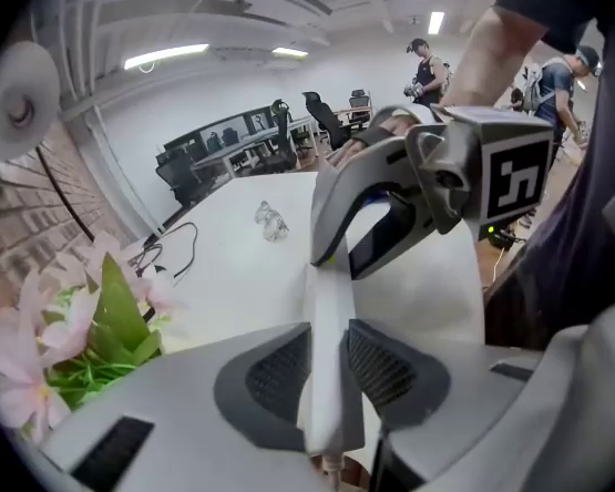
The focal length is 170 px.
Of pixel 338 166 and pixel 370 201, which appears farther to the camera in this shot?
pixel 370 201

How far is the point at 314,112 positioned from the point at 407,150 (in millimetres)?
2093

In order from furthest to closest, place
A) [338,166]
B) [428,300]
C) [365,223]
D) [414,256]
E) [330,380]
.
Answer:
[365,223] > [414,256] > [428,300] > [338,166] > [330,380]

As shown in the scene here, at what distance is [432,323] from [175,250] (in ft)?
1.72

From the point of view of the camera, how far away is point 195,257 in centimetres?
32.7

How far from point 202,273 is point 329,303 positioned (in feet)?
0.88

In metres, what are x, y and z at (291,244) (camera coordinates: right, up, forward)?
(-0.025, 0.003, 0.269)

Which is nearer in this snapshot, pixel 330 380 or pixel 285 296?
pixel 330 380

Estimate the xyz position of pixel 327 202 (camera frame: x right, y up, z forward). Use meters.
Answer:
(0.014, 0.032, 0.117)

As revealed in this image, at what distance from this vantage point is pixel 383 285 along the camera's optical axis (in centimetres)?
17.3

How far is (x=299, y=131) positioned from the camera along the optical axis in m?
2.94

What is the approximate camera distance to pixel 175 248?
38.6cm

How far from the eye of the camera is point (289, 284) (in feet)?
0.71

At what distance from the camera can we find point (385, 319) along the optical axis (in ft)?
0.48

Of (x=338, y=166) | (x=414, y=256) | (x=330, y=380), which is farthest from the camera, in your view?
(x=414, y=256)

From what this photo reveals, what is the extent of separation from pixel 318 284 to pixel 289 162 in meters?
2.06

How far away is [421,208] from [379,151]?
6.0 centimetres

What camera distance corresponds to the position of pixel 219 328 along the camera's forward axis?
0.640ft

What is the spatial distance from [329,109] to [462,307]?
241.5 cm

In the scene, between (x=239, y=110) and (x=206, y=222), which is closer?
(x=206, y=222)

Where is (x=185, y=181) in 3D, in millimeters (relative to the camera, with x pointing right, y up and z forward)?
(-1867, 950, 2173)

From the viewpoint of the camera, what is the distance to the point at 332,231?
0.13 m

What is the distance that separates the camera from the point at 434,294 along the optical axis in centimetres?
14.4
